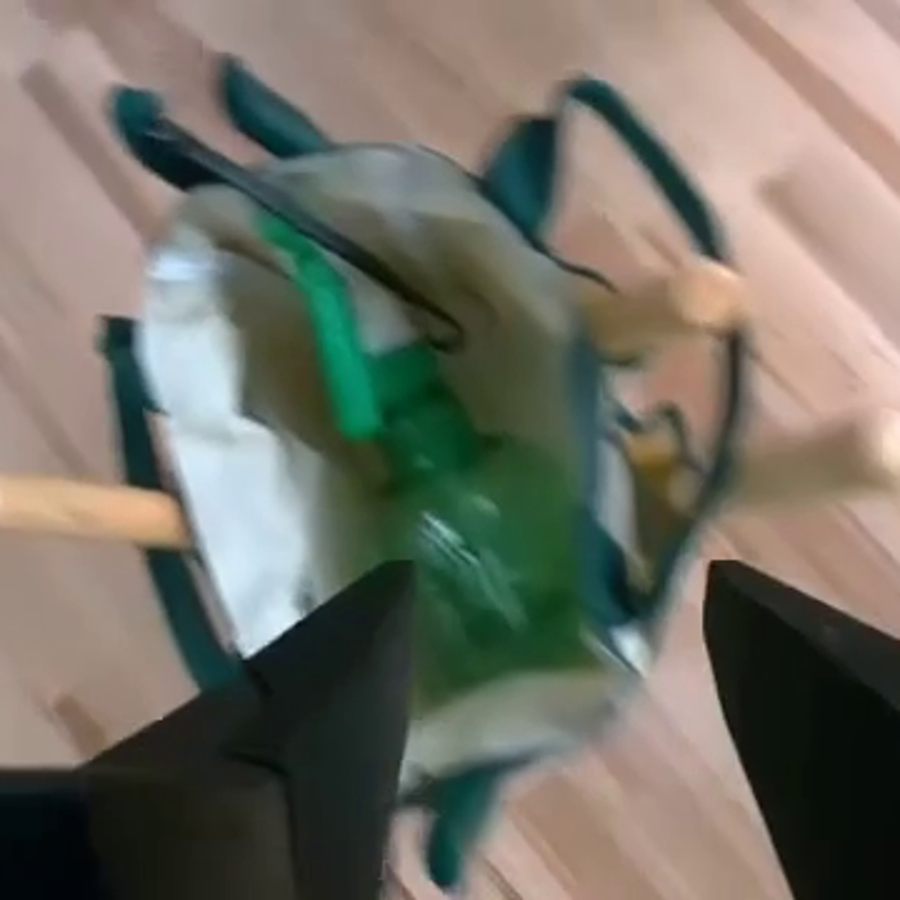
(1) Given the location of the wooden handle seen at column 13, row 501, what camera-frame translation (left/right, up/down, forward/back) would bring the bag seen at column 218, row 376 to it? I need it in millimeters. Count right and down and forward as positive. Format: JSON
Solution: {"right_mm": -33, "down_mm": 35, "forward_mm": -52}
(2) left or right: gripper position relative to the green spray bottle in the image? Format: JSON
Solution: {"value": "right"}
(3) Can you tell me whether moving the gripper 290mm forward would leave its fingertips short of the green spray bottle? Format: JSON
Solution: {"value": false}
